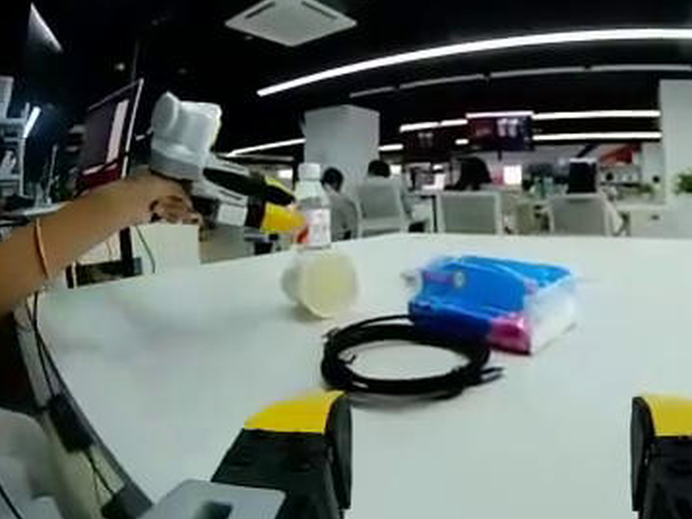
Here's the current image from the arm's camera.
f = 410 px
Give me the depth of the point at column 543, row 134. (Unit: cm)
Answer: 429.0
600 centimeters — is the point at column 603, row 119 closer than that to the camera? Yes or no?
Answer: yes
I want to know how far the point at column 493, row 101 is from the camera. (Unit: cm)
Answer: 449.7
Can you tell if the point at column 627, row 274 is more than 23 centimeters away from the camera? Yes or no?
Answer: yes
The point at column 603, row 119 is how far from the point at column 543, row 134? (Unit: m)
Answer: 0.782
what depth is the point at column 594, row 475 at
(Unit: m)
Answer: 0.146
